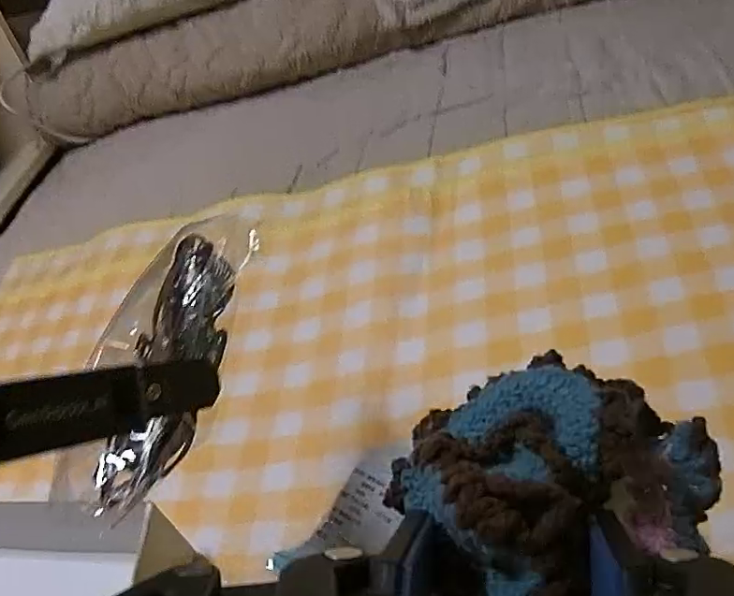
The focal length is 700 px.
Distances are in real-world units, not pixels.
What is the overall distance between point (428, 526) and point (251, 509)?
273mm

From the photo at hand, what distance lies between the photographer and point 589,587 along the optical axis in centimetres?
11.1

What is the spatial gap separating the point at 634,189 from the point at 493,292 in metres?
0.12

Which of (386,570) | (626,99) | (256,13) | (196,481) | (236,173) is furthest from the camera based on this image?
(256,13)

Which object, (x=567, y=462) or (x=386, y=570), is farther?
(x=567, y=462)

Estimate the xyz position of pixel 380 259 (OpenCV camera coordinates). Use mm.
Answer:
(9, -26, 482)

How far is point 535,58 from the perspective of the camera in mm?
636

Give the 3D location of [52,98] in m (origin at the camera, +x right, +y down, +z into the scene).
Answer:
(-0.451, -0.278, 0.881)

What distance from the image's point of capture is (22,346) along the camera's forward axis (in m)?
0.58

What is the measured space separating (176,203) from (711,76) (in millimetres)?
504

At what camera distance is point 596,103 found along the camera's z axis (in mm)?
532

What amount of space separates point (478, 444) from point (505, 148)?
16.72 inches

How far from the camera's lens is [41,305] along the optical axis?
0.62 m

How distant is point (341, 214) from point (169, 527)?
0.29 meters

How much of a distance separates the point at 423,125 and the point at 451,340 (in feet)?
0.90

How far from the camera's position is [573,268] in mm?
405

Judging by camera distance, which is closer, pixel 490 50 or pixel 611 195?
pixel 611 195

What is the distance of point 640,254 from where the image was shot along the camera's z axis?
1.281 ft

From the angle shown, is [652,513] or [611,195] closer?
[652,513]

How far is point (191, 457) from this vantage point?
420mm

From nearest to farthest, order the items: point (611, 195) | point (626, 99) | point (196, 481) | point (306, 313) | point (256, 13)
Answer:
1. point (196, 481)
2. point (611, 195)
3. point (306, 313)
4. point (626, 99)
5. point (256, 13)

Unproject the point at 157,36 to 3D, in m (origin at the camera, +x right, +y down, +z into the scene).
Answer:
(-0.288, -0.340, 0.846)

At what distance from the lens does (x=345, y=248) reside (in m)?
0.51
